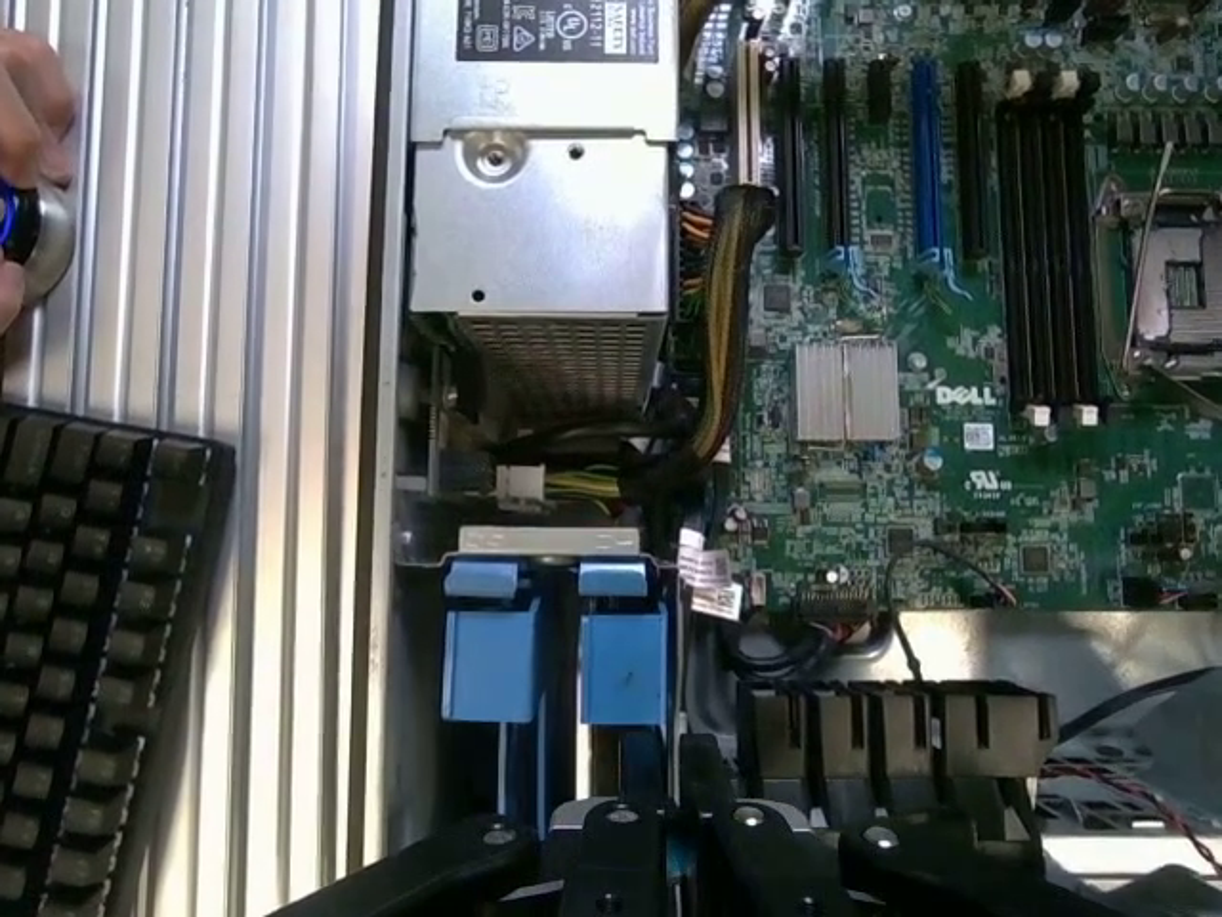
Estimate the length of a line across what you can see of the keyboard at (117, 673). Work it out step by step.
Physical span ≈ 17.8 cm
Edge pixels: (117, 425), (117, 862)
Span in pixels = 862 - 425 = 437 px
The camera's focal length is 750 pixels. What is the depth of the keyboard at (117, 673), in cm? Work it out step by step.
Distance from the camera = focal length × physical span / span in pixels = 750 × 17.8 / 437 = 30.5 cm
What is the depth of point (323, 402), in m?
0.349
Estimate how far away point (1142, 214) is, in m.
0.327
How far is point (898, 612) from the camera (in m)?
0.317
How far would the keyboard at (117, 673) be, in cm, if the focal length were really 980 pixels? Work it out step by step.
Distance from the camera = focal length × physical span / span in pixels = 980 × 17.8 / 437 = 39.9 cm
